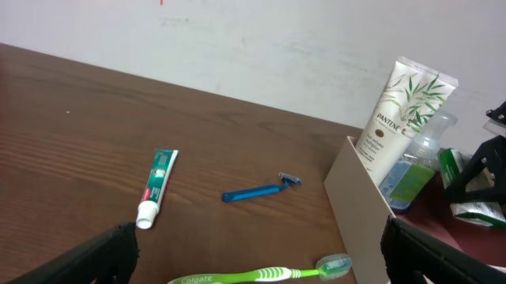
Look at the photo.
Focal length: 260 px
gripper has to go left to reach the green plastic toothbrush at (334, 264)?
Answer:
Nope
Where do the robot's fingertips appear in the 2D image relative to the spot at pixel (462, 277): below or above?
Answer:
Above
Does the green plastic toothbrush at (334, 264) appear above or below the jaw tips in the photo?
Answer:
Below
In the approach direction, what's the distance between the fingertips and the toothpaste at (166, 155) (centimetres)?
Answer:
24.1 centimetres
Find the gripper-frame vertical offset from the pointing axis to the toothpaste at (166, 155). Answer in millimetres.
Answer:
Down 99 millimetres
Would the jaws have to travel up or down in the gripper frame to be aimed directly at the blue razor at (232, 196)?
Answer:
Down
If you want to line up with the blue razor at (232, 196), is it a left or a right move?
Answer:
Left
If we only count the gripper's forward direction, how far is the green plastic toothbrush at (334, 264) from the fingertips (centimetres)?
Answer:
11.4 centimetres
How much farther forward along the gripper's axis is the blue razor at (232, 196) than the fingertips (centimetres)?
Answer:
19.6 centimetres
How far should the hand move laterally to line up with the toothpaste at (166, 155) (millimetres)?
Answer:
Left 122 millimetres
